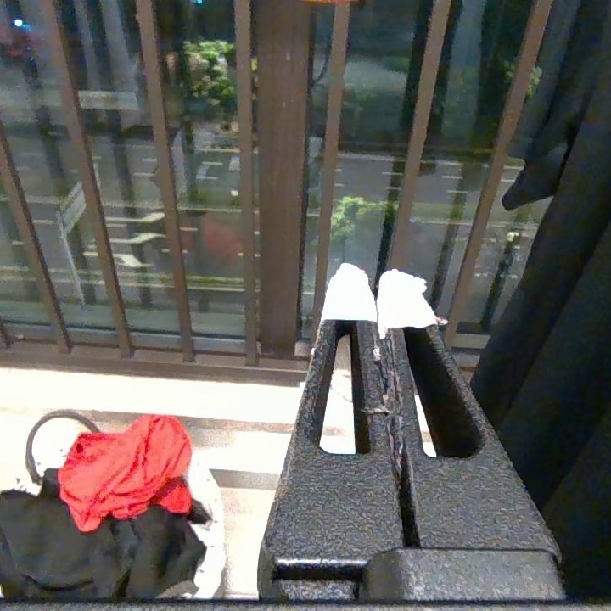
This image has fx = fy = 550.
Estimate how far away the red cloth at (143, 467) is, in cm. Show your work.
Real size ≈ 20.5 cm
Edge pixels: (59, 483), (190, 459)
Apparent size = √((190 − 59)² + (483 − 459)²) = 133 px
Distance = focal length × real size / apparent size = 550 × 20.5 / 133 = 84.8 cm
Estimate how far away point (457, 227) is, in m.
0.94
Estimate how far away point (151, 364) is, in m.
1.15
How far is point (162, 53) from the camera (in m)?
0.79
